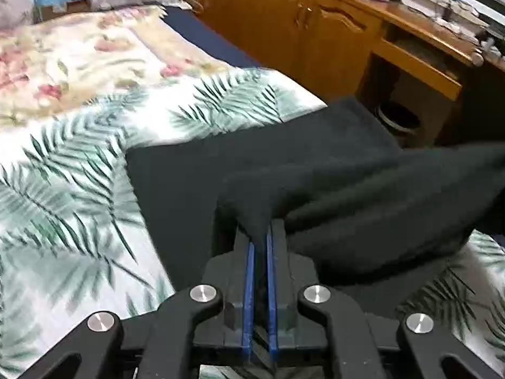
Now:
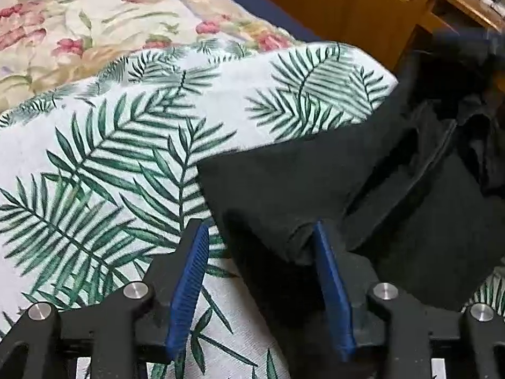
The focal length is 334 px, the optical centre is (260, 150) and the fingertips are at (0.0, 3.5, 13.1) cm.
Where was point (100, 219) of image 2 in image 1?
[58, 191]
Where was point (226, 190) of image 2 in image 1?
[138, 168]
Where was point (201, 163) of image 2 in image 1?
[127, 154]
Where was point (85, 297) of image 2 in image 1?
[40, 238]
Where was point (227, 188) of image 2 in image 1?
[139, 166]
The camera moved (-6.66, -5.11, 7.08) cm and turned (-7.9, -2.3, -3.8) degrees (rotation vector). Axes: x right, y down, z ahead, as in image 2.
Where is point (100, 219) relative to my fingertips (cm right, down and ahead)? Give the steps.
In image 1: (58, 191)
Lens distortion: large, but it has little effect on this depth
With the camera's turn undone = (58, 191) rotated by (7.9, 2.3, 3.8) degrees = (76, 132)
Parallax in y = 132 - 219 = -87 px
Pixels from centre = 132 - 150 = -18 px
Depth = (focal length * move down - pixels from centre * move ahead) / parallax = (334 * (-5.11) - (-18) * 7.08) / (-87) = (-1706.74 - (-127.44)) / (-87) = -1579.3 / (-87) = 18.2 cm
Right of the camera ~ -9.7 cm
Down from the camera ~ 4.2 cm
Offset = (right, down, depth) - fingertips = (-9.7, 4.2, 18.2) - (0.0, 3.5, 13.1) = (-9.7, 0.7, 5.1) cm
Between the fingers? no
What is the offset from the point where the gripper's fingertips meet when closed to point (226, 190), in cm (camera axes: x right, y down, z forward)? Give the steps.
In image 1: (138, 168)
Lens distortion: small
With the camera's turn undone = (138, 168) rotated by (7.9, 2.3, 3.8) degrees = (153, 114)
Parallax in y = 114 - 190 = -76 px
Pixels from centre = 114 - 150 = -36 px
Depth = (focal length * move down - pixels from centre * move ahead) / parallax = (334 * (-5.11) - (-36) * 7.08) / (-76) = (-1706.74 - (-254.88)) / (-76) = -1451.86 / (-76) = 19.1 cm
Right of the camera = (x - centre x) * depth / focal length = (226 - 260) * 19.1 / 334 = -1.9 cm
Down from the camera = (y - centre y) * depth / focal length = (190 - 150) * 19.1 / 334 = 2.3 cm
Offset = (right, down, depth) - fingertips = (-1.9, 2.3, 19.1) - (0.0, 3.5, 13.1) = (-1.9, -1.2, 6.0) cm
Between the fingers? no
